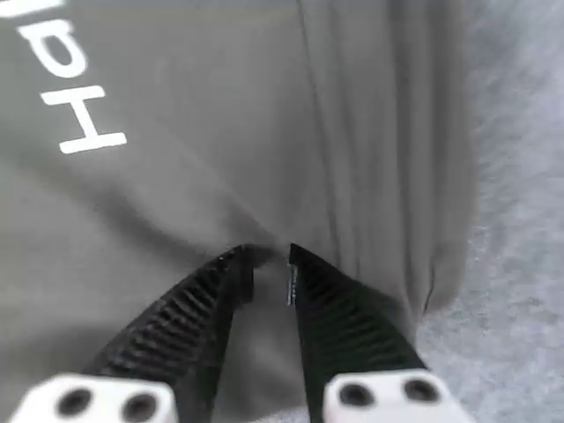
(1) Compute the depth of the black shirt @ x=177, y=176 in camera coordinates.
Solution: 0.135 m
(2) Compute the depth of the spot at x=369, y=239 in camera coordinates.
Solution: 0.149 m
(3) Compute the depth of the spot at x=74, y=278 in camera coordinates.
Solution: 0.139 m
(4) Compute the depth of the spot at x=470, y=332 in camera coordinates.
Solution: 0.180 m
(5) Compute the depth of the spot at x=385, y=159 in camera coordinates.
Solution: 0.140 m
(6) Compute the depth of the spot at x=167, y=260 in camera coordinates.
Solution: 0.142 m
